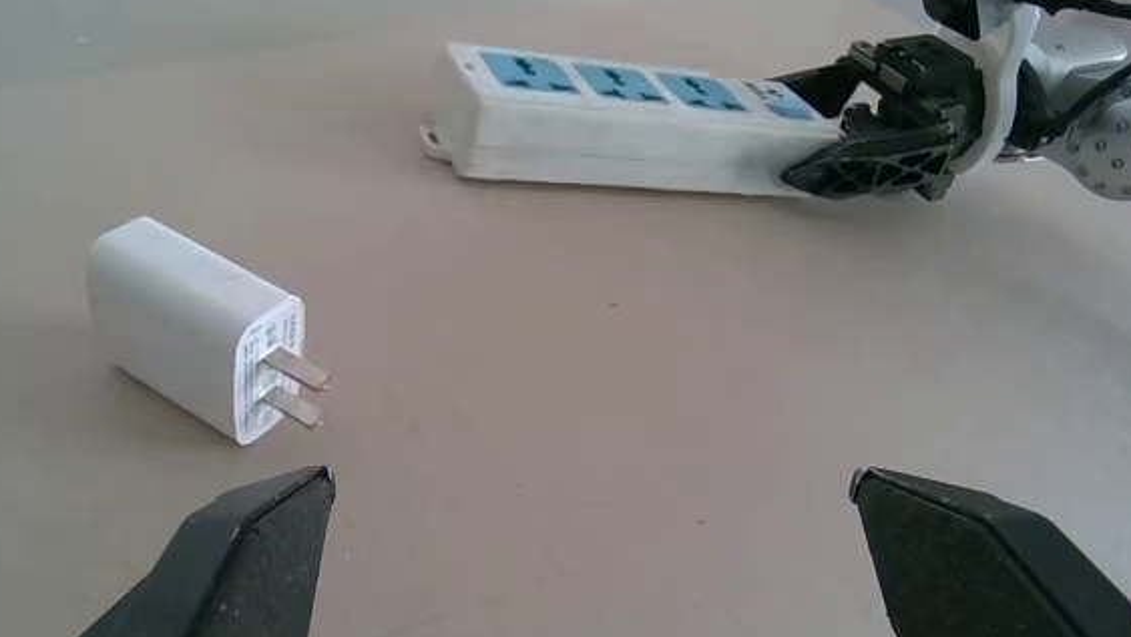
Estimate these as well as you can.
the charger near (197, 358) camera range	0.192m
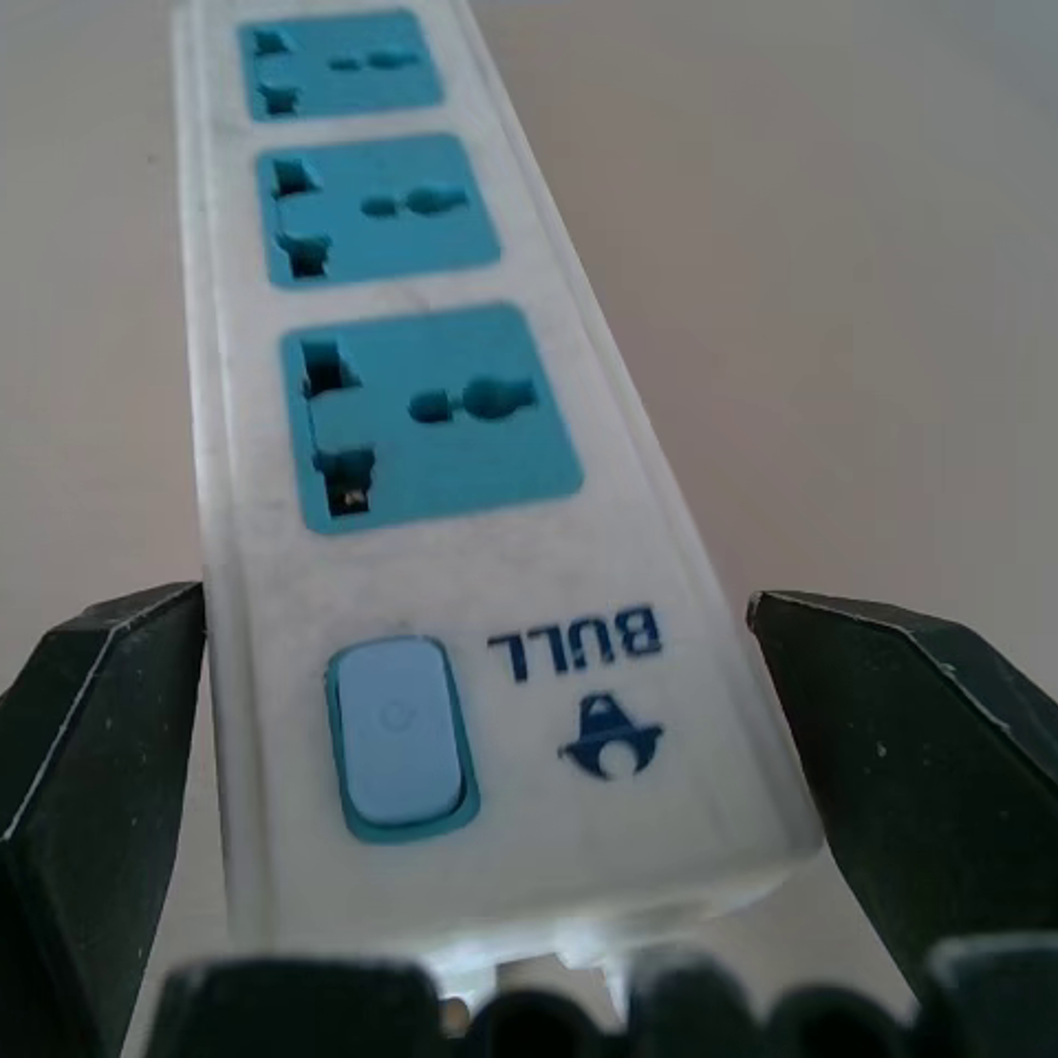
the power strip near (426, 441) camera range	0.104m
